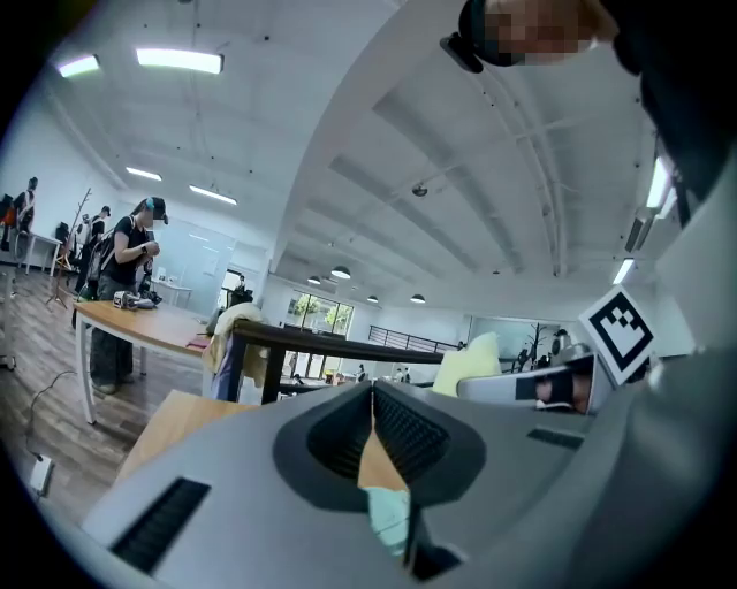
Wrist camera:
Query: Give the depth of the spot at (484, 313) relative to the camera. In m, please. Answer in JSON.
Result: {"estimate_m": 4.75}
Query: Can you tell me which is farther away, the spot at (455, 315) or the spot at (498, 185)? Answer in JSON.
Result: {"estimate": "spot at (455, 315)"}
Query: Depth reading at the spot at (266, 305) in m? Answer in JSON.
Result: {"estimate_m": 5.10}
